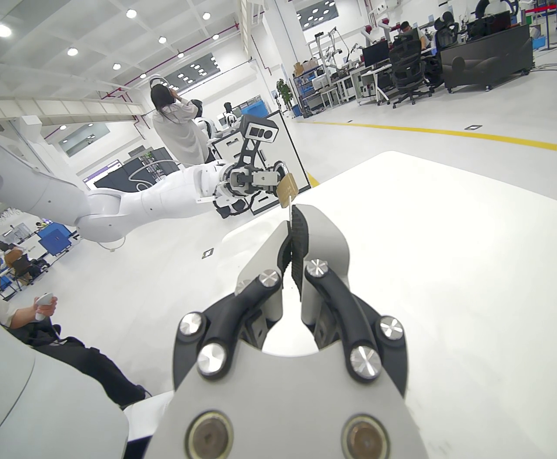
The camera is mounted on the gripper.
Which of the spot at pixel column 458, row 219 and the spot at pixel column 422, row 148 is at the front, depth-wise?
A: the spot at pixel column 458, row 219
B: the spot at pixel column 422, row 148
A
How far into the scene is the spot at pixel column 340, row 92, counting from the camera?
A: 5.56 meters
B: 1.92 meters
C: 3.26 meters
A
Which would the camera see as farther away: the spot at pixel column 481, row 169 or the spot at pixel column 463, row 406?
A: the spot at pixel column 481, row 169
B: the spot at pixel column 463, row 406
A
For this image, determine the depth of the spot at pixel column 107, row 291.
A: 2.61 meters
B: 3.83 meters
A
Estimate the camera's range to the spot at pixel column 88, row 319.
A: 8.88 meters
B: 4.43 meters
C: 2.21 meters
C
Distance of the spot at pixel column 88, row 319 relative to the spot at pixel column 422, row 148?
A: 0.87 meters
B: 4.14 meters
C: 0.40 meters
D: 1.90 meters
B
Next, the distance between the spot at pixel column 458, row 219 and the spot at pixel column 340, row 92.
A: 6.36 meters
B: 13.18 meters
C: 3.07 meters
D: 1.48 meters
A
